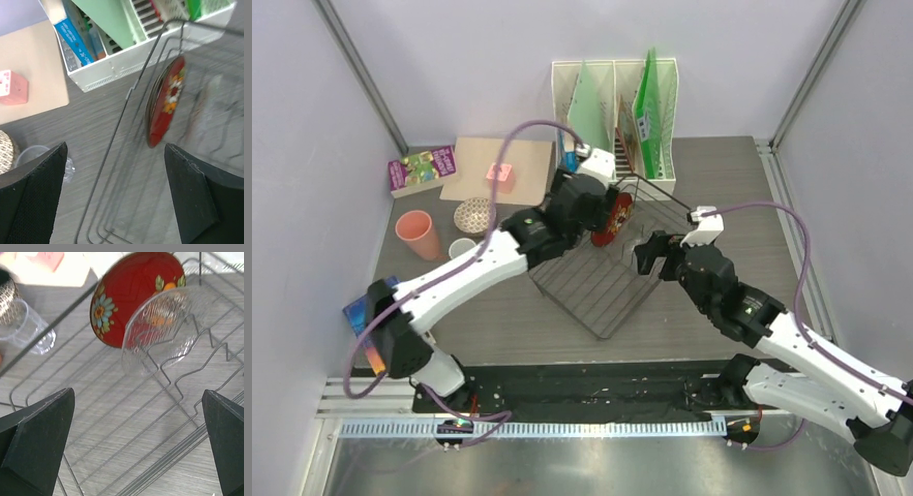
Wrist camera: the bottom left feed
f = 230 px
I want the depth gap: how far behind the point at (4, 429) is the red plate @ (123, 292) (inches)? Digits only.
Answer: 9.2
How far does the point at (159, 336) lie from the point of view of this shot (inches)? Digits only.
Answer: 11.9
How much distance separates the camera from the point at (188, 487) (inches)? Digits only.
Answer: 12.1
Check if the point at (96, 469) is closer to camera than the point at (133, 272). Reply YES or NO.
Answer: NO.
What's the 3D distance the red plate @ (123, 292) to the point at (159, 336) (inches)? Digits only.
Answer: 3.2
